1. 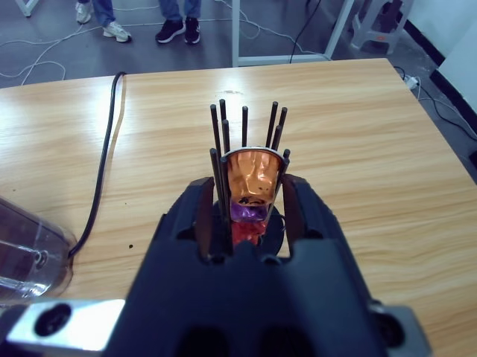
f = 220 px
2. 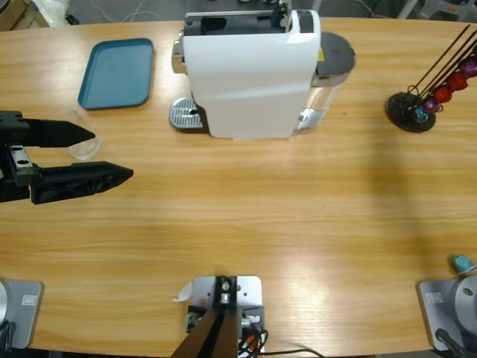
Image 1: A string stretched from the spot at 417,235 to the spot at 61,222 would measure 49.4 centimeters.
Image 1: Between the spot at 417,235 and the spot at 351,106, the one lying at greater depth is the spot at 351,106.
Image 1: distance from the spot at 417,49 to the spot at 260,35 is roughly 135.8 centimeters
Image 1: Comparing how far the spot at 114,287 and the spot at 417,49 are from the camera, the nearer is the spot at 114,287.
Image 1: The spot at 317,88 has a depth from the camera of 44.6 centimeters.
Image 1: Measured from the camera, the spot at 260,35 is 184.9 centimeters away.
